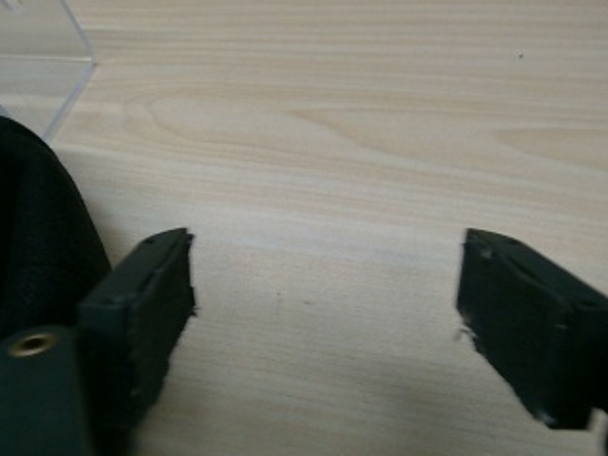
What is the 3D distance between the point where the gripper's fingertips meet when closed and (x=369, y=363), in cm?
4.1

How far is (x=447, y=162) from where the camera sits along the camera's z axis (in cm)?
16.4

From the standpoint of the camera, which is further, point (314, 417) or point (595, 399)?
point (314, 417)

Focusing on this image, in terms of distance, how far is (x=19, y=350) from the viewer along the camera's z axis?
0.195 ft

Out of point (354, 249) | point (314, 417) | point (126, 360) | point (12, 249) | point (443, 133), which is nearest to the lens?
point (126, 360)

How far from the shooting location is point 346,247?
148 mm

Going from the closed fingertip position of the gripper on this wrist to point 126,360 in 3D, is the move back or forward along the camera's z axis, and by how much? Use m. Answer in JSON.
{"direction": "back", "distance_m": 0.049}

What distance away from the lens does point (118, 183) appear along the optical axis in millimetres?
172

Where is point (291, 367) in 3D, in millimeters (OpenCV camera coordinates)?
(-4, 44, 129)

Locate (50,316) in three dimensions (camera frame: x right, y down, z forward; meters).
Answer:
(-0.057, 0.020, 0.091)

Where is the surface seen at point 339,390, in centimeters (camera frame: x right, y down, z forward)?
(1.0, 4.9, 12.4)

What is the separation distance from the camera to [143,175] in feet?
0.57

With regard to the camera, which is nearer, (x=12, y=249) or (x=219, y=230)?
(x=12, y=249)

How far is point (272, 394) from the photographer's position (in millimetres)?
125

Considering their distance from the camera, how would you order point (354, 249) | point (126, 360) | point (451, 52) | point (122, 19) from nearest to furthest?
point (126, 360) → point (354, 249) → point (451, 52) → point (122, 19)

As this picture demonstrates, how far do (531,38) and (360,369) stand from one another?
0.575 feet

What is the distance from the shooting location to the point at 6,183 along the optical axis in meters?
0.11

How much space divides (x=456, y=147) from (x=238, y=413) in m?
0.13

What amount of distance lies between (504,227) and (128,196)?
0.14 meters

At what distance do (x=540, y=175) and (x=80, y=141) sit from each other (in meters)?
0.20

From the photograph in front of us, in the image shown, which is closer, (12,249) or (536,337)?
(536,337)

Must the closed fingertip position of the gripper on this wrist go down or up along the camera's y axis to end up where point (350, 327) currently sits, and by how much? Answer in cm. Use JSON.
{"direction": "down", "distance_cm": 2.6}

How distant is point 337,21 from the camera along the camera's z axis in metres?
0.21

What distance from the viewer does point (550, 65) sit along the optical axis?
0.19m

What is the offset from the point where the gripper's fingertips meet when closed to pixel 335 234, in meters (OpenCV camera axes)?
(0.007, -0.004, 0.039)

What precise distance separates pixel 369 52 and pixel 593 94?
9.8 cm

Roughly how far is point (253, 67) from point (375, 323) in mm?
137
